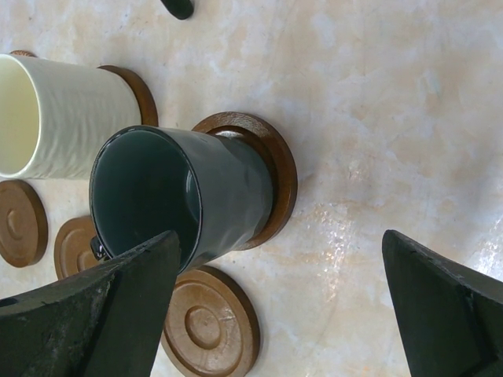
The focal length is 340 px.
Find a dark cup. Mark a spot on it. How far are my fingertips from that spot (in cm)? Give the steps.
Where the fingertips would meet: pixel (280, 237), depth ≈ 14.9 cm
Dark cup: pixel (181, 181), depth ≈ 26.3 cm
Forward = object depth - fingertip depth = 26.3 - 14.9 = 11.4 cm
Right of the fingertips ≈ -7.9 cm
Down from the fingertips ≈ -2.8 cm
Straight-line distance = sqrt(forward^2 + right^2 + down^2) = sqrt(11.4^2 + (-7.9)^2 + (-2.8)^2) = 14.1 cm
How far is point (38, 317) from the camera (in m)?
0.063
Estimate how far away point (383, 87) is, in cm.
22.2
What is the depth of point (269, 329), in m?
0.280
